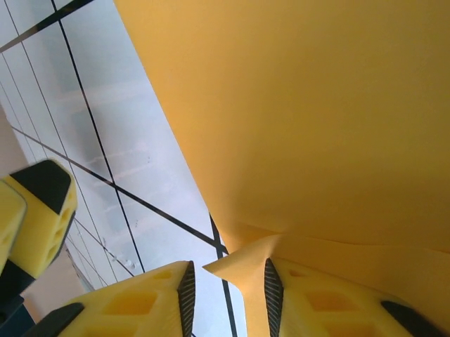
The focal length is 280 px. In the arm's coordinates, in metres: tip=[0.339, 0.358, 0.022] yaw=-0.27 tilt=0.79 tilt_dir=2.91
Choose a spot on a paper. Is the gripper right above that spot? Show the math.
Paper: at (316, 105)
Going straight down, the gripper lands at: (237, 268)
Offset right in the picture ≈ 0.018 m
Offset up in the picture ≈ 0.058 m
Picture right, in the arm's axes = (cos(yaw), sin(yaw)) = (cos(-0.27), sin(-0.27)) = (0.964, -0.267)
Picture up, in the arm's axes = (-sin(yaw), cos(yaw)) = (0.267, 0.964)
Move = offset right × picture right + offset up × picture up = 0.018 × (0.964, -0.267) + 0.058 × (0.267, 0.964) = (0.033, 0.051) m
New position = tip + move = (0.339, 0.358) + (0.033, 0.051) = (0.372, 0.409) m
Length of the move = √(0.033² + 0.051²) = 0.061 m
Lined up (within 0.02 m)? 0.061 ≥ 0.02, so no
